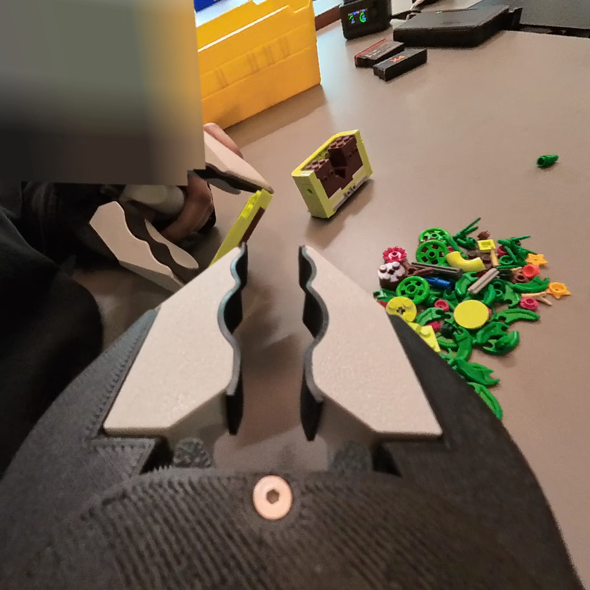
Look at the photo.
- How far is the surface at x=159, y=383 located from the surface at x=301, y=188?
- 216mm
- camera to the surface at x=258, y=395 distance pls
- 190mm
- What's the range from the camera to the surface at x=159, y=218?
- 246mm
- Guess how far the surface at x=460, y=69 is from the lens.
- 360mm
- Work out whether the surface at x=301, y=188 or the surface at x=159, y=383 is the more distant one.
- the surface at x=301, y=188
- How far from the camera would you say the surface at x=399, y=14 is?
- 516mm
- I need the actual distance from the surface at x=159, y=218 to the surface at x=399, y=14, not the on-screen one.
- 561mm
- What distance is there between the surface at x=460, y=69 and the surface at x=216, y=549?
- 471mm
